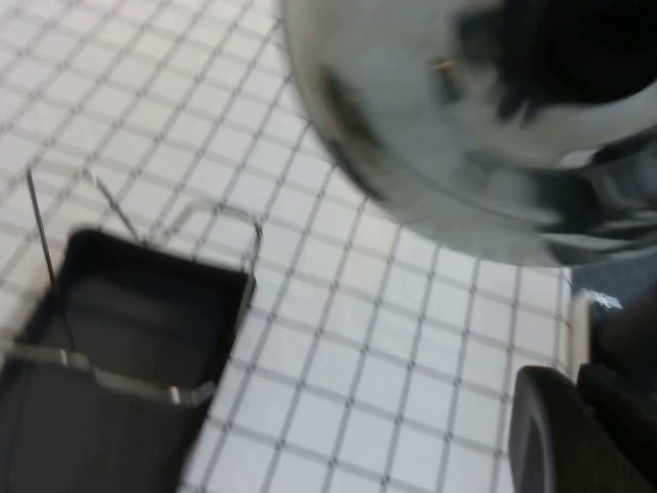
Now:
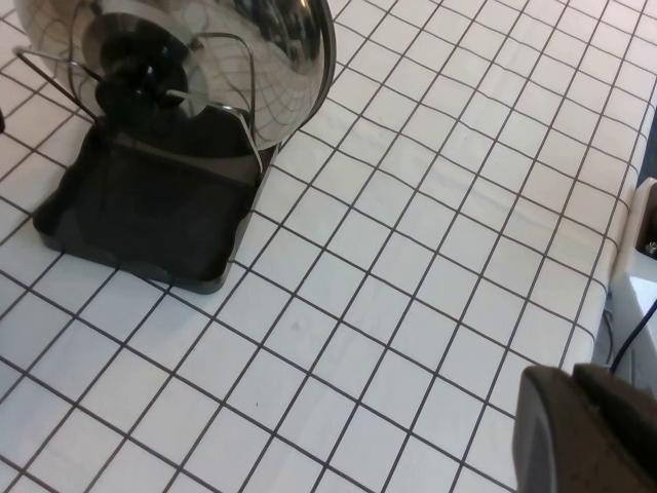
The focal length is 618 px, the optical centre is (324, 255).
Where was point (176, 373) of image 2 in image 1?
out of view
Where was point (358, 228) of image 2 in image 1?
[315, 412]
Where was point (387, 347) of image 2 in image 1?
out of view
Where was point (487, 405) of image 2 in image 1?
out of view
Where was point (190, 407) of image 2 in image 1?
out of view
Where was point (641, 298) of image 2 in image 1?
hidden
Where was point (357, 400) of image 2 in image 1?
out of view
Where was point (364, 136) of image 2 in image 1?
[299, 295]
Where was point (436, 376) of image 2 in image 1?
out of view
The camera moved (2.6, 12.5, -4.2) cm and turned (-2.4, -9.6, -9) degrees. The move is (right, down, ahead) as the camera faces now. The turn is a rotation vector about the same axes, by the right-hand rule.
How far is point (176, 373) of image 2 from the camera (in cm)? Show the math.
Match in image 1: out of view, so can't triangulate
Estimated depth ~ 42.9 cm
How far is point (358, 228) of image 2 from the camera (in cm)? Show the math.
Match in image 1: (315, 412)
Lens distortion: small
Without the rotation = (315, 412) rotated by (2.4, 9.6, 9) degrees = (396, 391)
Shift in y = 391 - 228 = 163 px
Pixels from centre = 391 - 255 = 136 px
Depth = (focal length * move down - pixels from centre * move ahead) / shift = (618 * 12.5 - 136 * (-4.2)) / 163 = (7725 - (-571.2)) / 163 = 8296.2 / 163 = 50.9 cm
